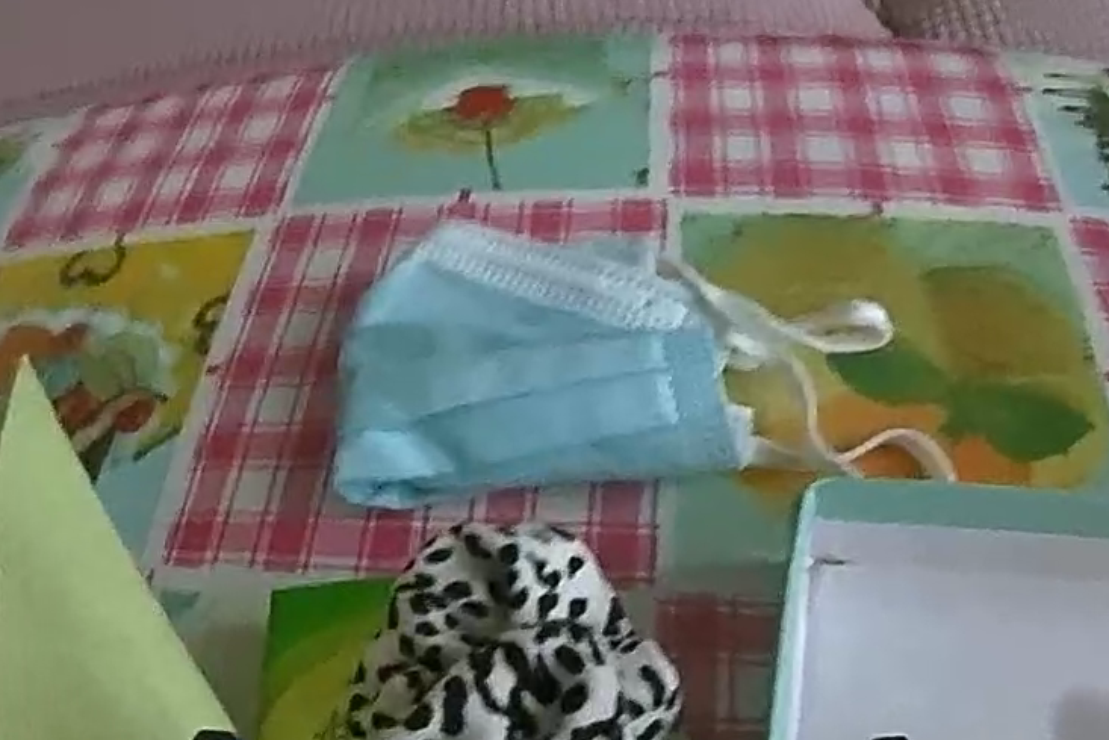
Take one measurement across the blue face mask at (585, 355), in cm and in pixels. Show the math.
Physical span ~ 12.9 cm
Opposite edges: (341, 370), (889, 337)
Span in the image = sqrt((889 - 341)**2 + (370 - 337)**2) = 549 px
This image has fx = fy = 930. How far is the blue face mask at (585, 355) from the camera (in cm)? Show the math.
Depth = focal length * physical span / span in the image = 930 * 12.9 / 549 = 21.9 cm
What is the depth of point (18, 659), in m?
0.12
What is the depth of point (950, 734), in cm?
16.8
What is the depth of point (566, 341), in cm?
20.1
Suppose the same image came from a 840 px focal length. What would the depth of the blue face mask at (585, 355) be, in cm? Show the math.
Depth = focal length * physical span / span in the image = 840 * 12.9 / 549 = 19.7 cm
